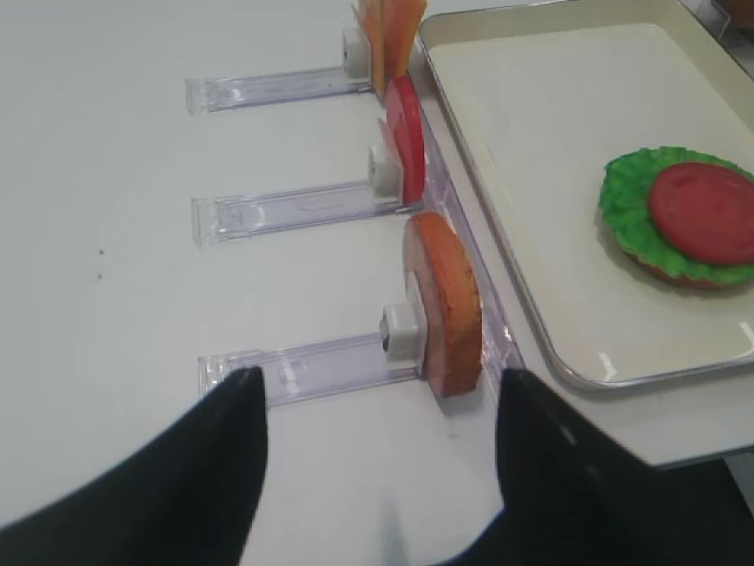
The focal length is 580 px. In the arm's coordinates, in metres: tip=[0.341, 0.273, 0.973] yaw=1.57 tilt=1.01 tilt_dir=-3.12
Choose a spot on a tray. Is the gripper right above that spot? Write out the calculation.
Tray: at (554, 89)
Where the gripper would land: (391, 560)
Error right in the picture ≈ 0.145 m
Error up in the picture ≈ 0.352 m
Picture right, in the arm's axes = (cos(yaw), sin(yaw)) = (cos(1.57), sin(1.57)) = (0.001, 1.000)
Picture up, in the arm's axes = (-sin(yaw), cos(yaw)) = (-1.000, 0.001)
Move = error right · picture right + error up · picture up = 0.145 · (0.001, 1.000) + 0.352 · (-1.000, 0.001) = (-0.352, 0.145) m
Goal = tip + move = (0.341, 0.273) + (-0.352, 0.145) = (-0.011, 0.418) m
Length of the move = √((-0.352)² + 0.145²) = 0.381 m
Lined up (within 0.02 m)? 0.381 ≥ 0.02, so no
